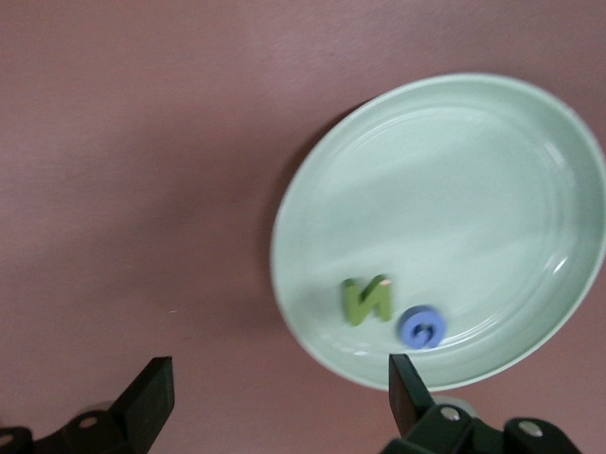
**How far off is the green letter at (368,300) from the blue letter at (422,327)?
Options: 48 millimeters | 82 millimeters | 28 millimeters**
48 millimeters

**How much distance lies between the mint green plate at (491,170) and the spot at pixel (247,416), point to point?
Options: 122 millimeters | 61 millimeters | 244 millimeters | 490 millimeters**
244 millimeters

**The blue letter at (422,327) is how far from the camera?
Options: 253 millimeters | 439 millimeters**
253 millimeters

